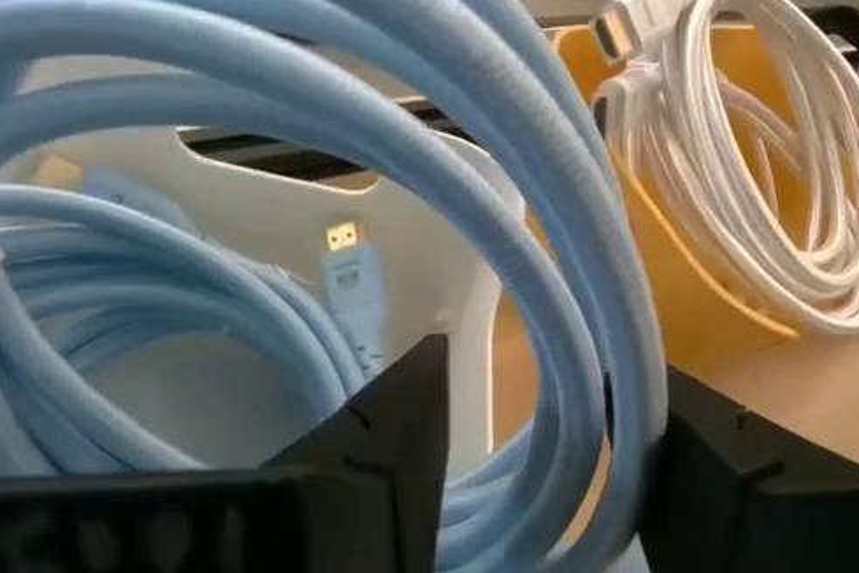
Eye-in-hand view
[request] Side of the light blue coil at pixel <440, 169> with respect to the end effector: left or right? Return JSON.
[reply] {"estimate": "left"}
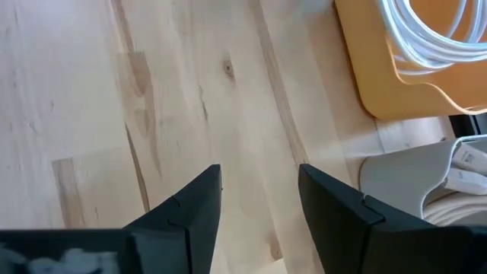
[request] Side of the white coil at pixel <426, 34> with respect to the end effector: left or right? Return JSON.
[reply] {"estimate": "right"}
